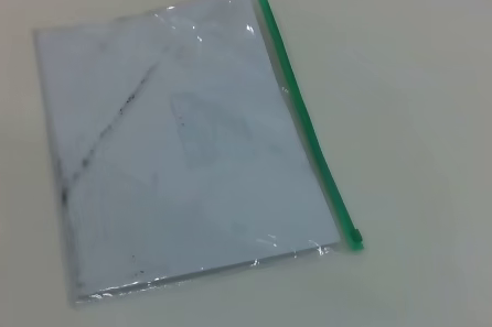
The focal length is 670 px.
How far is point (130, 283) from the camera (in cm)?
53.0
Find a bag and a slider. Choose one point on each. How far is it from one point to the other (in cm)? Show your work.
Bag: at (179, 151), depth ≈ 60.2 cm
Slider: at (353, 239), depth ≈ 56.0 cm
Offset in the image plane ≈ 17.0 cm
Depth offset = 60.2 - 56.0 = 4.2 cm
Total distance = sqrt(offset in the image plane^2 + depth offset^2) = sqrt(17.0^2 + 4.2^2) = 17.5 cm
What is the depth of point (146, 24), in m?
0.689
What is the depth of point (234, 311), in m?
0.521
